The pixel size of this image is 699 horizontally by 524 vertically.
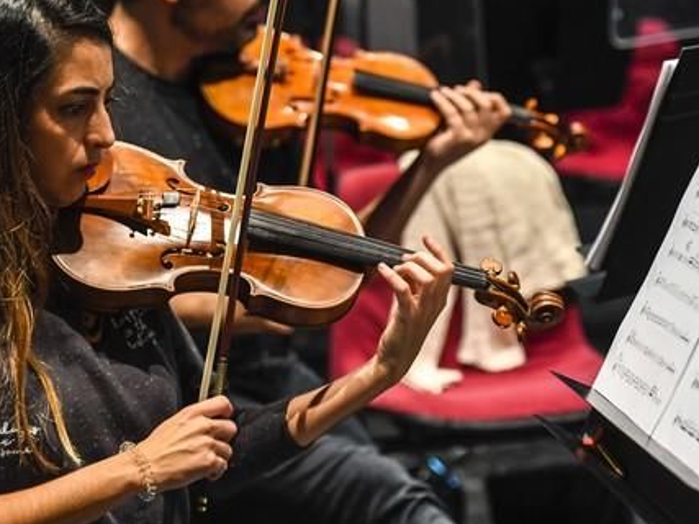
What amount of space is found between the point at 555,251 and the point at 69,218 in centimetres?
305

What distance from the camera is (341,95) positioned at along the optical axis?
18.8ft

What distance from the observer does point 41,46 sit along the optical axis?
148 inches

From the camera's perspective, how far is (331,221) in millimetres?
4282

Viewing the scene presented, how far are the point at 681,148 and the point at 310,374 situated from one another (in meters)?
1.51

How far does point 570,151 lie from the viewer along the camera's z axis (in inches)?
224

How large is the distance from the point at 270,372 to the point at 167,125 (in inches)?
19.4

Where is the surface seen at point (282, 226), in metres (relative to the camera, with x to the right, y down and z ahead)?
(-0.08, -0.04, 4.16)

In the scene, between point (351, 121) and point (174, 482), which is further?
point (351, 121)

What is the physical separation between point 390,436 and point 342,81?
1.22 meters

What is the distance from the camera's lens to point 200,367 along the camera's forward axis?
4370mm

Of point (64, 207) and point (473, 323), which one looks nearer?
point (64, 207)

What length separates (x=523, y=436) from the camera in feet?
20.8

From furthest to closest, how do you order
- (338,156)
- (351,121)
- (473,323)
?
(338,156) > (473,323) > (351,121)

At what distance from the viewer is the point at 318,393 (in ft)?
13.7

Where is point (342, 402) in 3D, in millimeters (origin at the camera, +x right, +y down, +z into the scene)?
(-8, 168, 4042)

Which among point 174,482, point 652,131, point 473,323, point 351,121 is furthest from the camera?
point 473,323

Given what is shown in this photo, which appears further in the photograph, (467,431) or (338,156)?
(338,156)

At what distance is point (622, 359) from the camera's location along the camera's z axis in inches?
149

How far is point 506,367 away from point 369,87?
4.34ft

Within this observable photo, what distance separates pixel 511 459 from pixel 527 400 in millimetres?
1594

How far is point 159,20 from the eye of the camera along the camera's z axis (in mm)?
5404

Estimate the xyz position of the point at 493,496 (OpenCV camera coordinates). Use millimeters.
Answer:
(301, 490, 7030)
